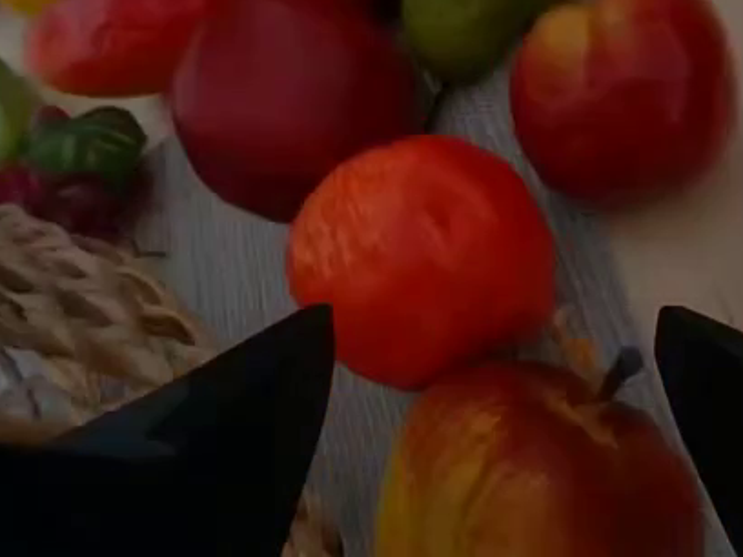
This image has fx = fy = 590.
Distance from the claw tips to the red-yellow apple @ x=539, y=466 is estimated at 31 mm.
